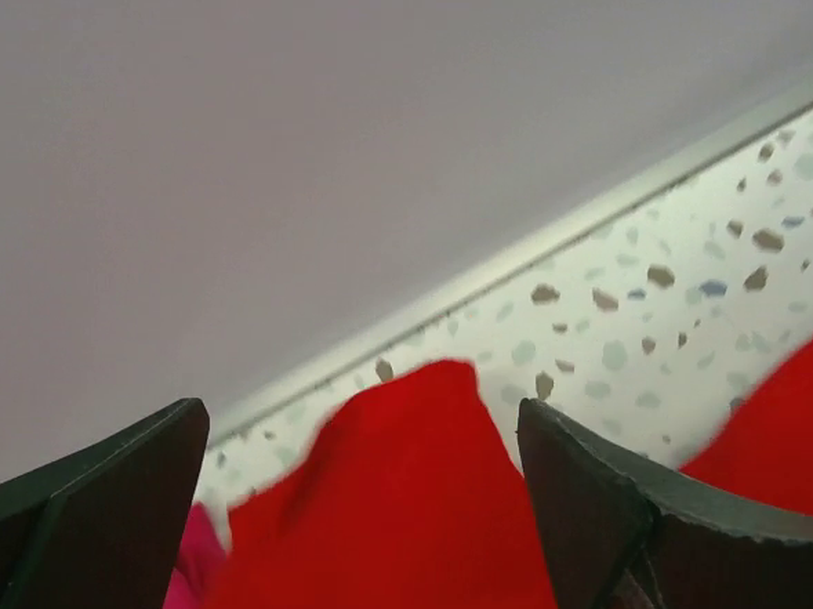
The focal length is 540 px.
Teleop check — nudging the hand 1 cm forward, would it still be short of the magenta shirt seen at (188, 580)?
Yes.
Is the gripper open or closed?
Open
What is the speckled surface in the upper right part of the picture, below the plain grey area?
A terrazzo-patterned surface
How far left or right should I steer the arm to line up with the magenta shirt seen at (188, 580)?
Left: 11.7 cm.
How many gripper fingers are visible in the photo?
Two
